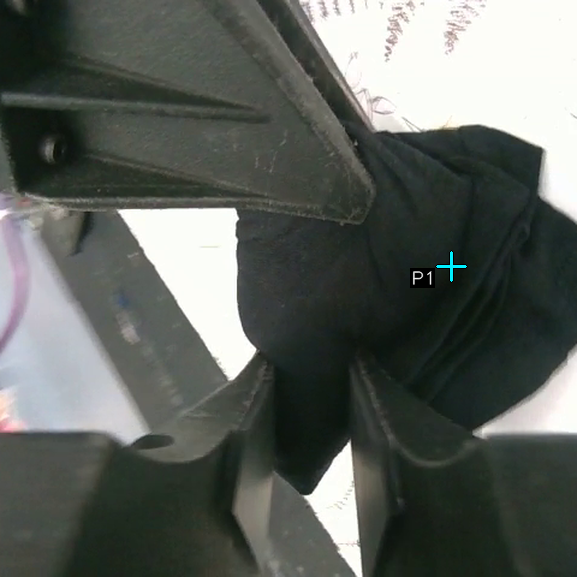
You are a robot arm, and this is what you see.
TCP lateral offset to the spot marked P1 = right 3.4 cm
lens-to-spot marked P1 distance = 11.8 cm
